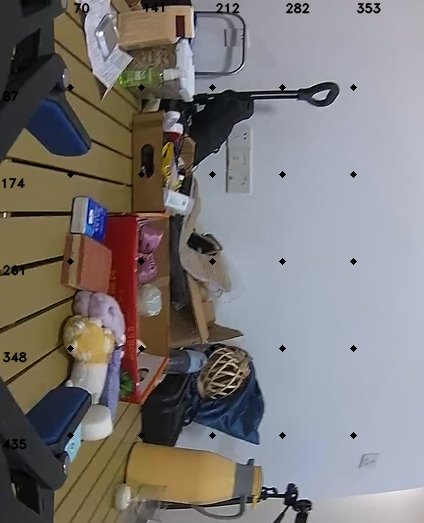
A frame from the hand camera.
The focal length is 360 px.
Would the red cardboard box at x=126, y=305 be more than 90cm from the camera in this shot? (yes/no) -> no
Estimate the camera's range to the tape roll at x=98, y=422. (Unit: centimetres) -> approximately 44.6cm
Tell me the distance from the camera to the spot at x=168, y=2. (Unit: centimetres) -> approximately 83.2cm
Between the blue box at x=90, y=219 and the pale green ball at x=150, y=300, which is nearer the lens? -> the blue box
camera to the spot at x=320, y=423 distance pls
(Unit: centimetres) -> approximately 137.9cm
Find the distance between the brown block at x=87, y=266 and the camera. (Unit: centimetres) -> approximately 46.2cm
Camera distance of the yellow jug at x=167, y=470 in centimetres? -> approximately 69.6cm
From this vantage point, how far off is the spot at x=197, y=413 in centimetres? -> approximately 118.9cm
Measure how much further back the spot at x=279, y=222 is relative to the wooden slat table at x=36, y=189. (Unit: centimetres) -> approximately 92.2cm
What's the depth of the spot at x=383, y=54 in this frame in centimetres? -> approximately 116.9cm
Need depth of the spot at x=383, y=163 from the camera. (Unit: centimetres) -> approximately 123.6cm
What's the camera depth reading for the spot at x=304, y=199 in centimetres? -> approximately 128.4cm
